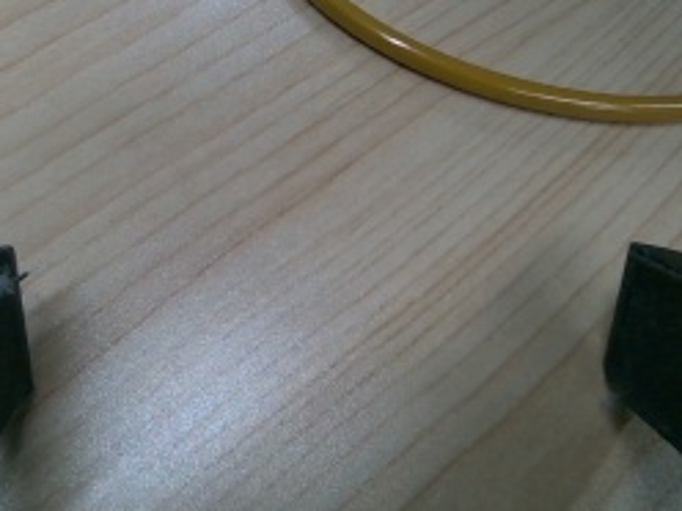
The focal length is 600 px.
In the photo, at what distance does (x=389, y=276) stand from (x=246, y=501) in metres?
0.044

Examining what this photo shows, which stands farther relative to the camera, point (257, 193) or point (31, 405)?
point (257, 193)

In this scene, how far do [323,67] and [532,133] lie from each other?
0.044 metres

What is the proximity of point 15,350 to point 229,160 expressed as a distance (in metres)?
0.054

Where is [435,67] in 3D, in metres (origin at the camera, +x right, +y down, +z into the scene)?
(0.019, -0.038, 0.123)

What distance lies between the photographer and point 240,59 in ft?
0.401

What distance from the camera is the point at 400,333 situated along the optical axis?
0.102 m

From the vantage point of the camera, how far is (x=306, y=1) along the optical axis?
13.1 cm

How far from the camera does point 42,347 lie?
0.305ft

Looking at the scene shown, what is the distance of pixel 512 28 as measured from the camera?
13.4 centimetres

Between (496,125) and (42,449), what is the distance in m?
0.101

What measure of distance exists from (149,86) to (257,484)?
79mm

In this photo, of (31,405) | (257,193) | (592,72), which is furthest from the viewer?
(592,72)

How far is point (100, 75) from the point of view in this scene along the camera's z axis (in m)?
0.116

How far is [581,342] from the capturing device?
0.106 metres

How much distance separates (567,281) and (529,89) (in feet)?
0.128

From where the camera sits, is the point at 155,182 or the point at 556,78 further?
the point at 556,78

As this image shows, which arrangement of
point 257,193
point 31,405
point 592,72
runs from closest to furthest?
point 31,405 < point 257,193 < point 592,72

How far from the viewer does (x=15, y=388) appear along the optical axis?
7.5cm

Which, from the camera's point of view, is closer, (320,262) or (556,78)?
(320,262)

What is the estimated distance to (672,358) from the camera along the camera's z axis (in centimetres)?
8.1

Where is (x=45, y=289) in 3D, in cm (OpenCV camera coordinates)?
(-5.1, 0.6, 9.7)

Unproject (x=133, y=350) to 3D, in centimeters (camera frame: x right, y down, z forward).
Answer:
(-3.4, 1.6, 9.5)
